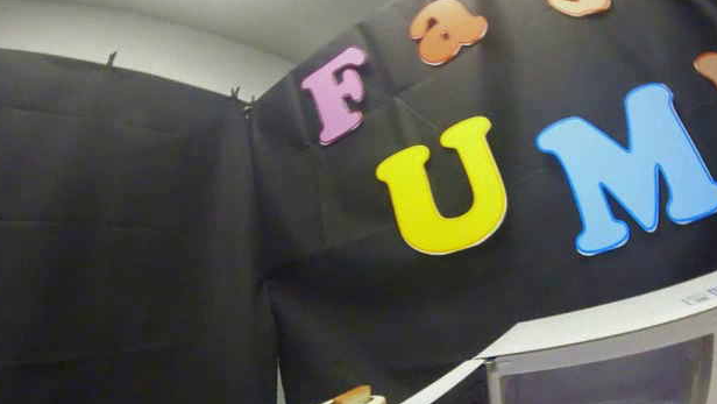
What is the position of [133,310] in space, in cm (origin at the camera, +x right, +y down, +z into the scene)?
(-53.5, 28.4, 76.0)

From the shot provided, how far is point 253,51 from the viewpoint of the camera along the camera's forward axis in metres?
2.117

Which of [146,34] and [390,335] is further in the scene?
[146,34]

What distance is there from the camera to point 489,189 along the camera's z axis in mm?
776

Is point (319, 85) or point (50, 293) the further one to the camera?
point (319, 85)

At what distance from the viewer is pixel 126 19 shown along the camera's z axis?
1.474m

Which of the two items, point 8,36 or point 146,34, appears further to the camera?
point 146,34

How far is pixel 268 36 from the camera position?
7.316 ft

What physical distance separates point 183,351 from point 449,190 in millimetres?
777

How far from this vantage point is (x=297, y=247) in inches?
41.71

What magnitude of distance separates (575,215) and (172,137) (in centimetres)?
110.4

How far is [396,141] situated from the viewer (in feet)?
3.124

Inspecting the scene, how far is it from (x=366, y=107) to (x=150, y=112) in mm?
667

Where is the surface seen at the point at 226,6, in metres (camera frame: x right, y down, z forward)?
(-0.664, -1.368, 1.880)

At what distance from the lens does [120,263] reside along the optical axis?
789 millimetres

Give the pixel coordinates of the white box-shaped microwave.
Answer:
[612,319]

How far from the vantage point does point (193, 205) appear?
1.024 meters

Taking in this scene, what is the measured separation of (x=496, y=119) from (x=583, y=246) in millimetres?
351
